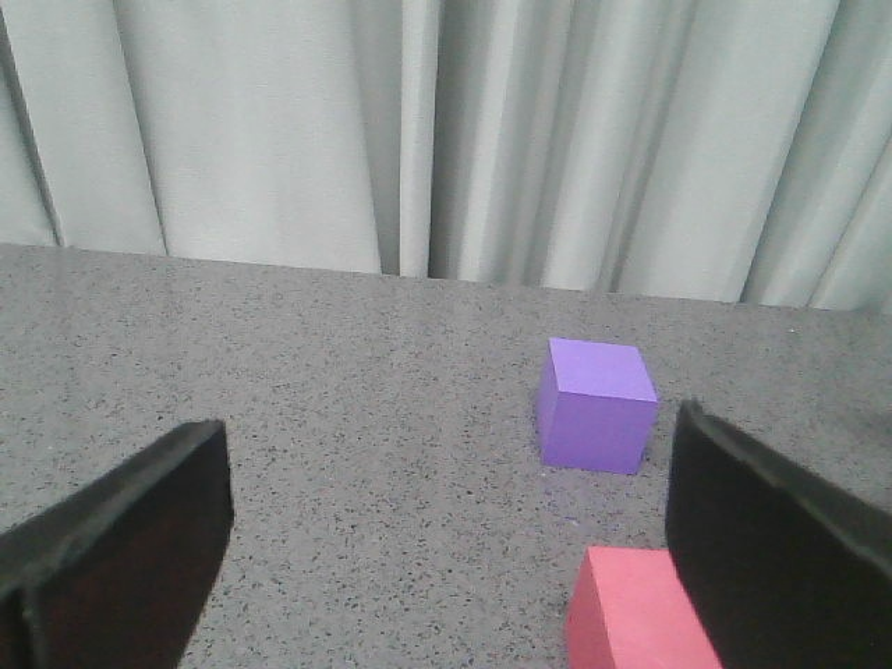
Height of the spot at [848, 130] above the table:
173 mm
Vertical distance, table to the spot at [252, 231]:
30 mm
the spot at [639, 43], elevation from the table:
223 mm
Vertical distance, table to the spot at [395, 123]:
134 mm
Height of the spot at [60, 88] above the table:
149 mm
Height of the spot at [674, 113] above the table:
164 mm
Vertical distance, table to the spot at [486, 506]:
0 mm
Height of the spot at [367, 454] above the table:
0 mm
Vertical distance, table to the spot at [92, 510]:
246 mm
